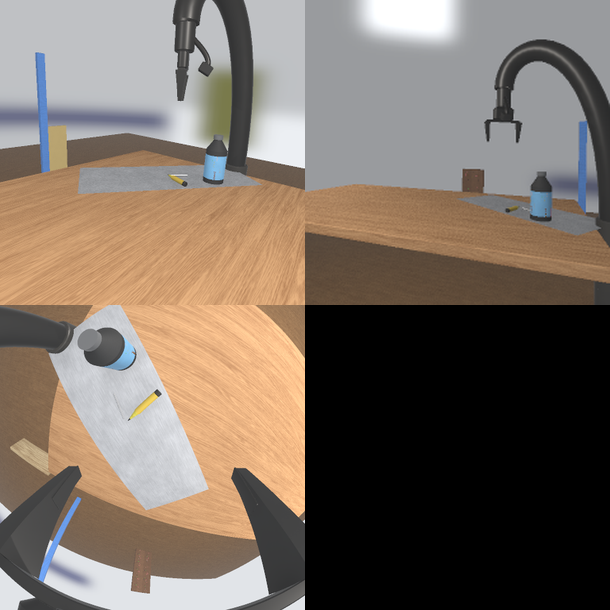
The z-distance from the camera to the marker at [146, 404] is 29cm.
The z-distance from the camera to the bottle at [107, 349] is 15cm.
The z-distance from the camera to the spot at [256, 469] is 36cm.
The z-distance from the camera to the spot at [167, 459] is 37cm.
